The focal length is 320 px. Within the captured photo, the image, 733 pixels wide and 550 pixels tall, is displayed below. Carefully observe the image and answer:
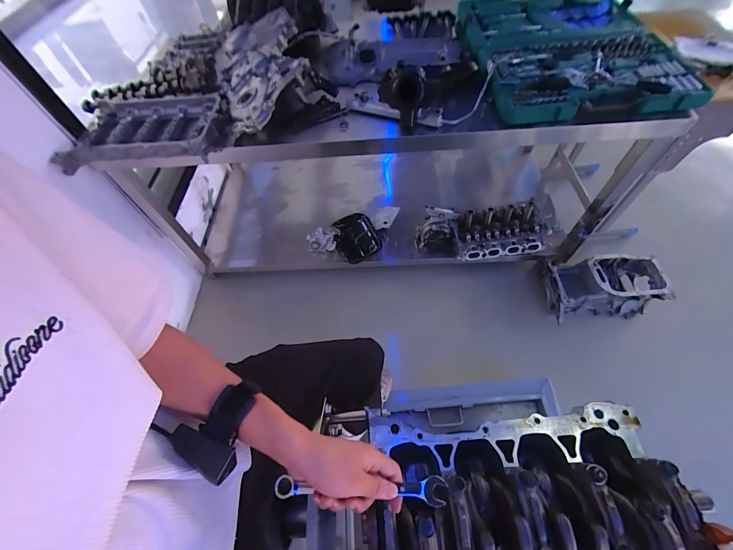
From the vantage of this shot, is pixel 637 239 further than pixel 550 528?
Yes

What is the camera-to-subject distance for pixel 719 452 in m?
1.347

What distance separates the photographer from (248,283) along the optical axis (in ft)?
5.591

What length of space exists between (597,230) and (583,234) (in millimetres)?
233

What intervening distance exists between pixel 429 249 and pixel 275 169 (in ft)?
3.499

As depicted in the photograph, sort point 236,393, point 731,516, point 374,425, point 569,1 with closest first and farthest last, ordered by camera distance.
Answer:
point 236,393, point 374,425, point 569,1, point 731,516

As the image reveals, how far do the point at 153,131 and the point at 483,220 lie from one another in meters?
1.283

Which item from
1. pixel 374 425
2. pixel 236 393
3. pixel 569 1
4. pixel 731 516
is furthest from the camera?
pixel 731 516

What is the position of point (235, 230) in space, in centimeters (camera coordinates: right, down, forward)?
(-68.3, -23.4, 168.3)

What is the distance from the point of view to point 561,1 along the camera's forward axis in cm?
109.5

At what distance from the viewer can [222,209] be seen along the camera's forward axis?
1771 millimetres

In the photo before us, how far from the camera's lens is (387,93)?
0.917 m

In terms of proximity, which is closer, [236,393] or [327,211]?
[236,393]

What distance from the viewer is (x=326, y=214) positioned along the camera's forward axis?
1.685 m

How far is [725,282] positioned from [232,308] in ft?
7.794

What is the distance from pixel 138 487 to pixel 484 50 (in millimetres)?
1331

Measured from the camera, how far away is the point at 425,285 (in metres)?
1.721

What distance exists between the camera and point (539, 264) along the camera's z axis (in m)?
1.477

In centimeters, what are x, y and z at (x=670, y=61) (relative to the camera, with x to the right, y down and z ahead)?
(86.5, -60.9, 91.7)

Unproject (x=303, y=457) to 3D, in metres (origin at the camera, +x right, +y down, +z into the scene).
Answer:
(-0.066, 0.190, 0.336)

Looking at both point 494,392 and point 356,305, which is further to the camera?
point 356,305

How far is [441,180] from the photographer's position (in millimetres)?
1900

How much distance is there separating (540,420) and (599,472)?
0.284 feet
